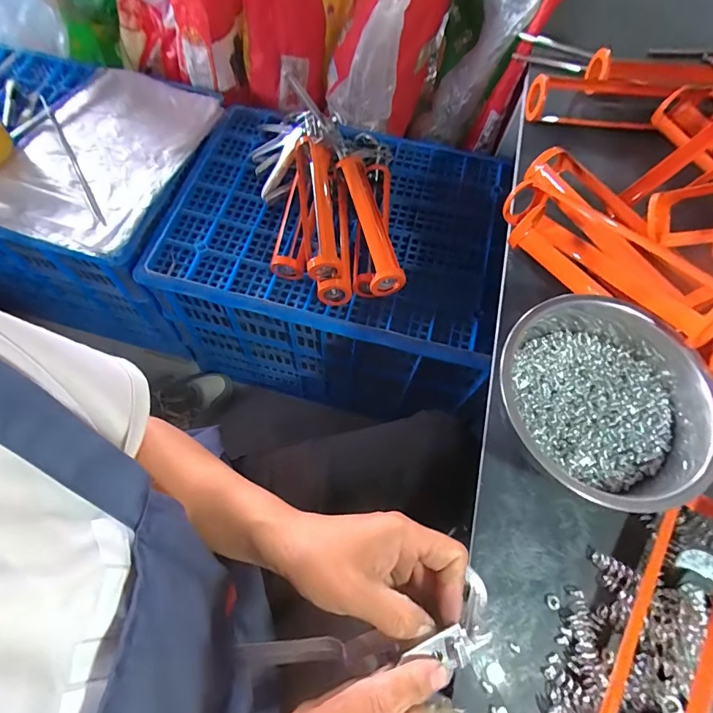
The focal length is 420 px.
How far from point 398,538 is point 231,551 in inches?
5.09

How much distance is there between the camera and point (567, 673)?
0.328m

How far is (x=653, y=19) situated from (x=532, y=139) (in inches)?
19.23

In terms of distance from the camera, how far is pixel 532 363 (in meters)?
0.409

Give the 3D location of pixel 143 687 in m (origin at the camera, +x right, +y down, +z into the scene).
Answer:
(-0.106, 0.165, 0.204)

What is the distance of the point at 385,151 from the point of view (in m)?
0.794

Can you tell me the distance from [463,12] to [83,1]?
3.385 feet

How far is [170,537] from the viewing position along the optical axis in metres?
0.258

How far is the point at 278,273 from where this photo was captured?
697 mm

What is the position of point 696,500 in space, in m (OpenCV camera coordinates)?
(0.307, 0.130, 0.381)

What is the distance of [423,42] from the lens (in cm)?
74.9

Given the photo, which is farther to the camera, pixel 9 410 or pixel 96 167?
pixel 96 167

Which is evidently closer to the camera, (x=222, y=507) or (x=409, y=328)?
(x=222, y=507)

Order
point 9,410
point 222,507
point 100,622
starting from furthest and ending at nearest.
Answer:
point 222,507 → point 100,622 → point 9,410

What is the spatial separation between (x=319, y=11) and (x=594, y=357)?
0.815 metres

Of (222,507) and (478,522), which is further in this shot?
(478,522)

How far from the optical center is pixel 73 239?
697 mm

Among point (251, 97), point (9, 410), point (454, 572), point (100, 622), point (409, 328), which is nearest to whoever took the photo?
point (9, 410)

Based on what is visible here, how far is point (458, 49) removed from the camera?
79.8 cm

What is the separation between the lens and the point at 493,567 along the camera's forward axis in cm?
35.9

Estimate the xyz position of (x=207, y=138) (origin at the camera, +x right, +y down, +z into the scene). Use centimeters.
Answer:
(-28.8, -42.0, 80.1)

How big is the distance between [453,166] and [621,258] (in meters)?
0.461

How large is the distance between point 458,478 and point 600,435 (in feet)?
0.517
